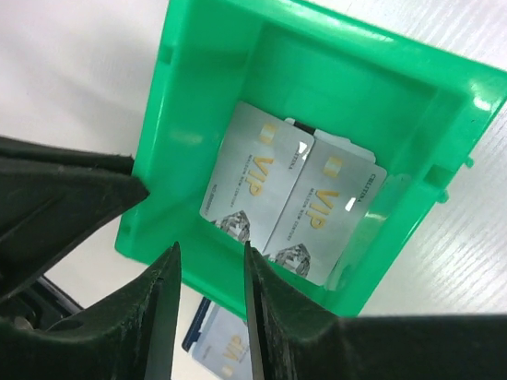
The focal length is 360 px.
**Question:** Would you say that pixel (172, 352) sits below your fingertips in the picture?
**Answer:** Yes.

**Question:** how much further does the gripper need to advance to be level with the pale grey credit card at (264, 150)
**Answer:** Roughly 0.089 m ahead of the tips.

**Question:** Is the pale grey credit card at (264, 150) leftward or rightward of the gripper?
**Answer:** Confirmed: right.

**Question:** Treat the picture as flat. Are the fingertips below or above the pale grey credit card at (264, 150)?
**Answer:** The fingertips appear below the pale grey credit card at (264, 150) in the picture.

